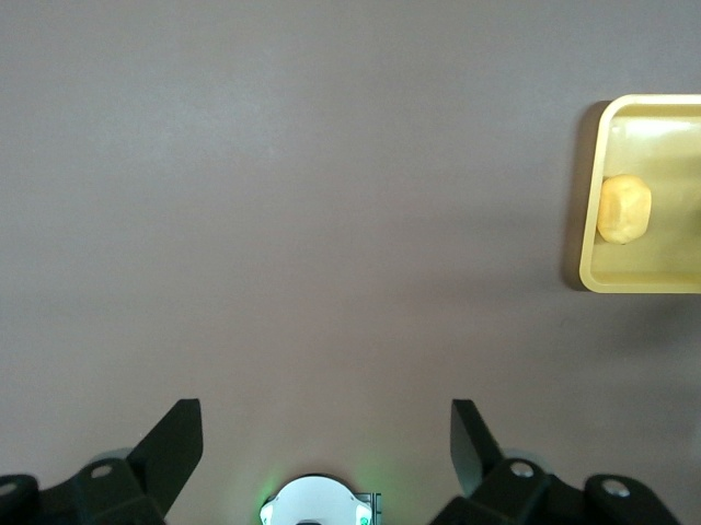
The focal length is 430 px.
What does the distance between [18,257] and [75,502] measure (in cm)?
69.9

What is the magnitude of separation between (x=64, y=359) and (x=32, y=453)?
195 mm

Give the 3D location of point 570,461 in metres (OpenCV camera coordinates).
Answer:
(0.353, 0.317, 0.686)

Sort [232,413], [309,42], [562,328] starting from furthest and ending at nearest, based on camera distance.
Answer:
[232,413], [562,328], [309,42]

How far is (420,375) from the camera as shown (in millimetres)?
659

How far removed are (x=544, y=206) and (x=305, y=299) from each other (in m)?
0.37

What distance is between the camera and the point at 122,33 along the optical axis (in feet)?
1.82

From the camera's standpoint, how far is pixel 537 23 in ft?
1.76

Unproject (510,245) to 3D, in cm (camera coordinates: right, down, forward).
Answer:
(22.5, -3.1, 60.8)

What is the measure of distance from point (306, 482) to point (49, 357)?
46.1 centimetres

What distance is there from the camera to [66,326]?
659 mm

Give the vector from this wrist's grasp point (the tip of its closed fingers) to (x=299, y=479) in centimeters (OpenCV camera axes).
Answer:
(-8.0, 29.2, 54.0)

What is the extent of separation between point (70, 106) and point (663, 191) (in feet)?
2.73

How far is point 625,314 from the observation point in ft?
2.06

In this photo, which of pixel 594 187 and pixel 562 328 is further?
pixel 562 328

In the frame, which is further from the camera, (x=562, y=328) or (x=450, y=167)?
(x=562, y=328)

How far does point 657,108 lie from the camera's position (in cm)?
54.9

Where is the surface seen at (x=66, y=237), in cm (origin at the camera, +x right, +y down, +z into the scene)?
(-42.7, -4.4, 62.4)

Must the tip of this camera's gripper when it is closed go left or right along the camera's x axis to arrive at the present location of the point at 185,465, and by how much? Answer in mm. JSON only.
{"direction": "left", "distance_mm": 45}

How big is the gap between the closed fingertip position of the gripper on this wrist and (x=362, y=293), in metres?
0.47

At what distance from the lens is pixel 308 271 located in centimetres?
62.4

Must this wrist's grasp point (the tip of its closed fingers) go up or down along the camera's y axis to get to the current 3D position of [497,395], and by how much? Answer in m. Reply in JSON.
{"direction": "down", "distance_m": 0.139}

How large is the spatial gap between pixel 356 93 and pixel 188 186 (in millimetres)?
267

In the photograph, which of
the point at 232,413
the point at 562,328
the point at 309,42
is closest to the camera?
the point at 309,42

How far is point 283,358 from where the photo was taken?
2.161 feet

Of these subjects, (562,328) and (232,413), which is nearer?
(562,328)

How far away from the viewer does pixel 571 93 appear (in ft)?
1.83
